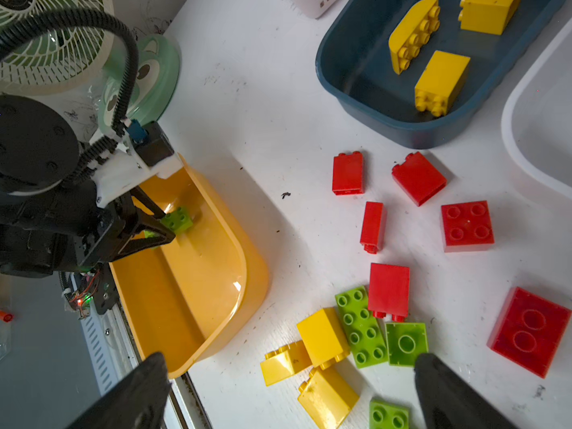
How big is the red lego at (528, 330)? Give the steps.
Real span ≈ 4.8 cm
Opposite edges: (515, 362), (543, 298)
Span in pixels = √((543 − 515)² + (362 − 298)²) = 70 px
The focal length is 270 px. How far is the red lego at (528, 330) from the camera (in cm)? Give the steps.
Depth = focal length × real span ÷ span in pixels = 270 × 4.8 ÷ 70 = 18.5 cm
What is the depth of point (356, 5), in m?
0.290
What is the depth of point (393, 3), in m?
0.315
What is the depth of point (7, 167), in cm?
18.1
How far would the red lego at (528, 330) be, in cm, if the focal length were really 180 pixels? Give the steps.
Depth = focal length × real span ÷ span in pixels = 180 × 4.8 ÷ 70 = 12.3 cm
